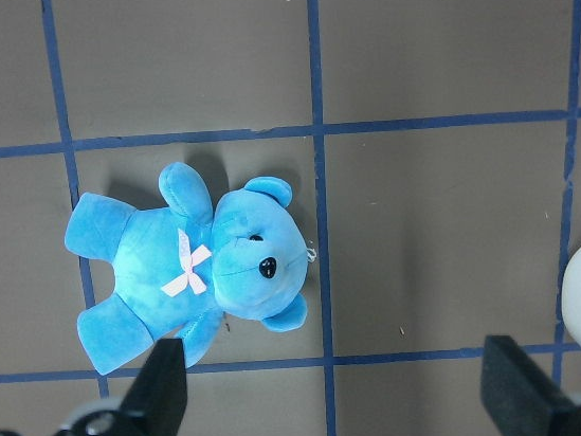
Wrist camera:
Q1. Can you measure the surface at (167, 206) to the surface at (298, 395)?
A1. approx. 230mm

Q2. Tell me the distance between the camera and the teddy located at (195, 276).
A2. approx. 414mm

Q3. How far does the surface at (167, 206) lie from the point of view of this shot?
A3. approx. 472mm

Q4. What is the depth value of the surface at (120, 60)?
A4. approx. 460mm

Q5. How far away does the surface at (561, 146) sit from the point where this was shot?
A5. approx. 473mm

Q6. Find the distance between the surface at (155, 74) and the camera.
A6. approx. 461mm

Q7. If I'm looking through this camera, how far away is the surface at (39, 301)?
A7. approx. 484mm

